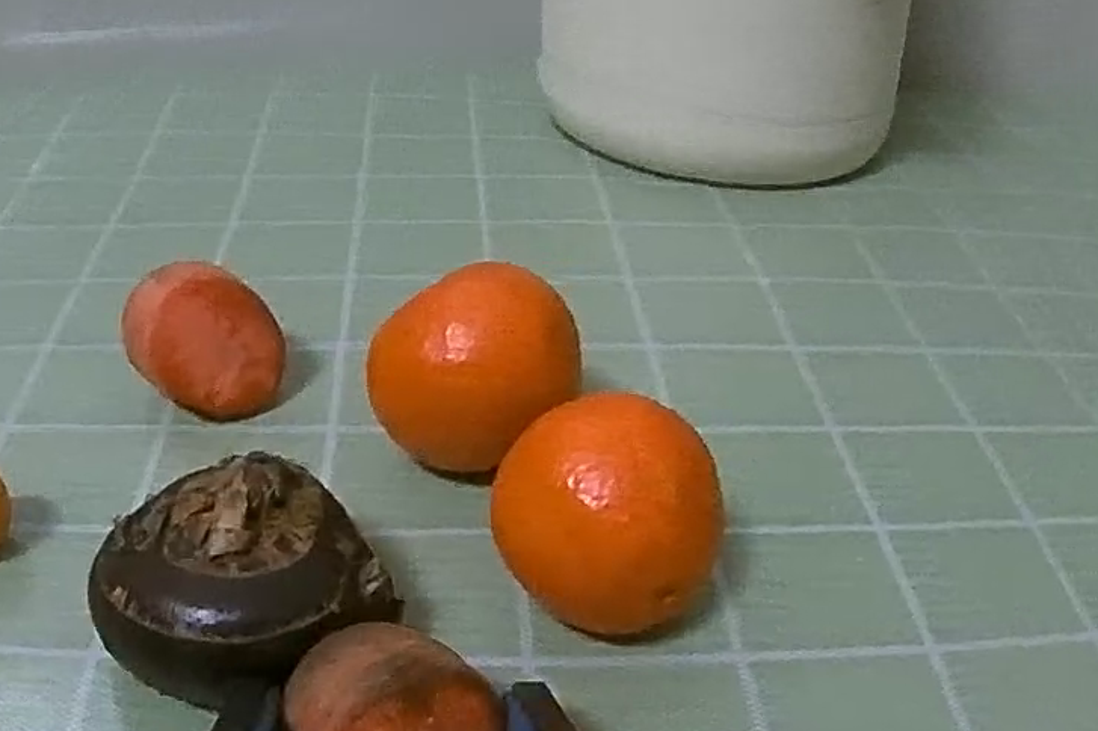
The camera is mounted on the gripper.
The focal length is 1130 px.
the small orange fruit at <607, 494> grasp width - 3.9 centimetres.
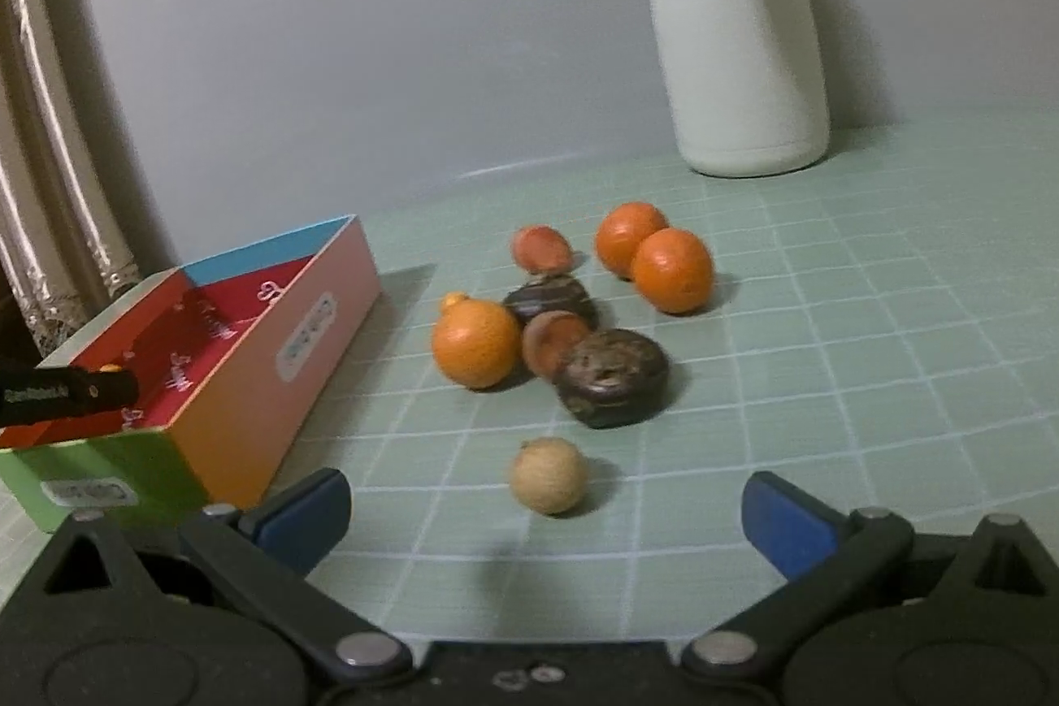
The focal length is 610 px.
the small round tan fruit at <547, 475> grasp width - 2.4 centimetres.
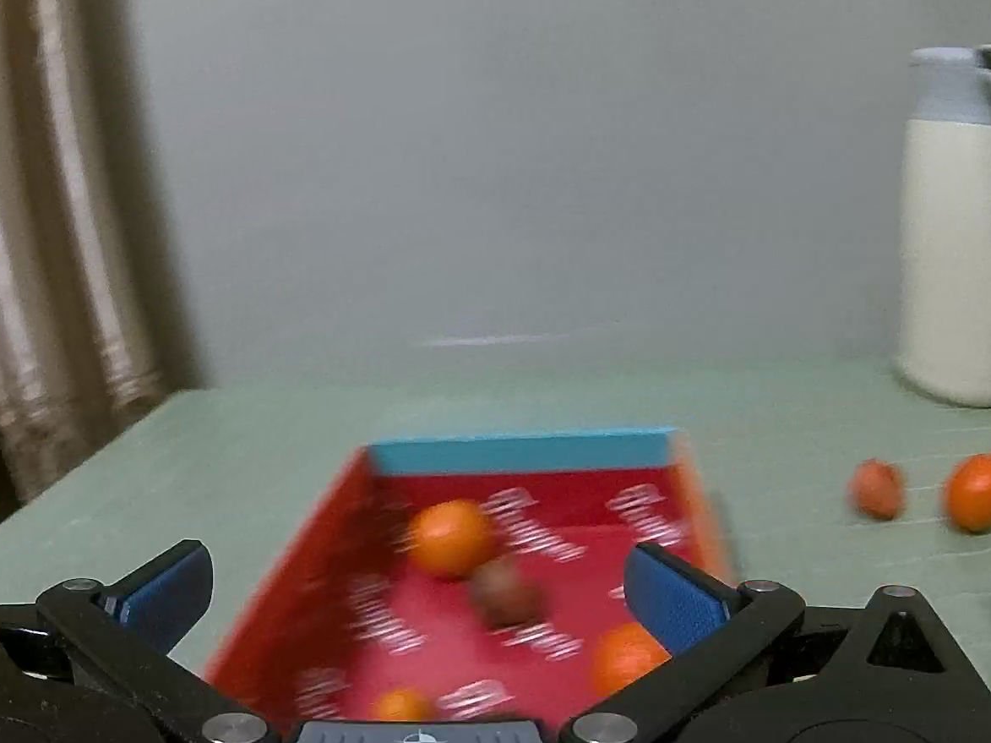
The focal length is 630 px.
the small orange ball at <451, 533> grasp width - 4.1 centimetres.
